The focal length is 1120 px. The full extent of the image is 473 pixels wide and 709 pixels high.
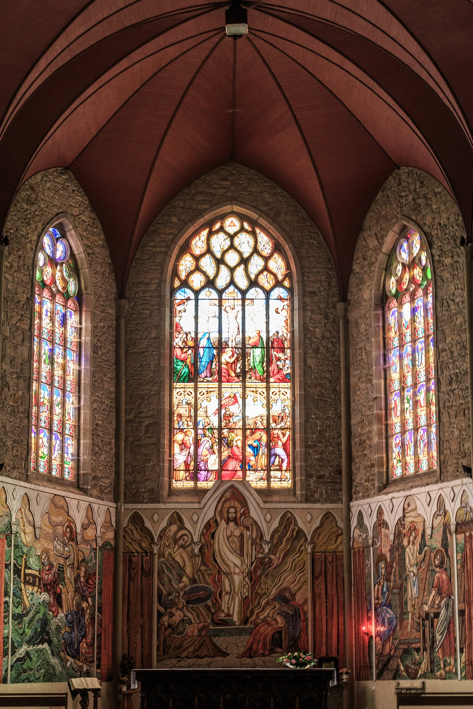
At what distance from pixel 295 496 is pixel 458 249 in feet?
17.2

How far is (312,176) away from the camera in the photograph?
20.3 meters

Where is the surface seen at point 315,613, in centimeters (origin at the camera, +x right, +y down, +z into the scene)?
(134, 440, 1908)

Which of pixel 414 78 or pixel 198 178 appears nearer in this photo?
pixel 414 78

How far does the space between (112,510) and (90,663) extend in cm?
262

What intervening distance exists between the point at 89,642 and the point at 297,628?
138 inches

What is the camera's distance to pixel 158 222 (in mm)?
20922

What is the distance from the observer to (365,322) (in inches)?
788

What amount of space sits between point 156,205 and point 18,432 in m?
5.61

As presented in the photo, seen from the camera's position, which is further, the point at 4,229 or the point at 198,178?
the point at 198,178

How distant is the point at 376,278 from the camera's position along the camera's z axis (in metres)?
19.9

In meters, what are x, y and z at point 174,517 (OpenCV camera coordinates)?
(-1.08, 2.83, 19.50)

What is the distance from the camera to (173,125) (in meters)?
19.7

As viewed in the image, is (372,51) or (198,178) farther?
(198,178)

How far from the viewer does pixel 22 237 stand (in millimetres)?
18188

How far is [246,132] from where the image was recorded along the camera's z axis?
20359mm

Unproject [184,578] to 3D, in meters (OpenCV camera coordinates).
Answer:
(-0.89, 3.84, 19.27)

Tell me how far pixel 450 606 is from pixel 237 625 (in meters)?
4.05

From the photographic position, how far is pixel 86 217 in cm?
2011

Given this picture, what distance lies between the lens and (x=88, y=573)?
1853 centimetres

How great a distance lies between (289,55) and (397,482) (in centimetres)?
725
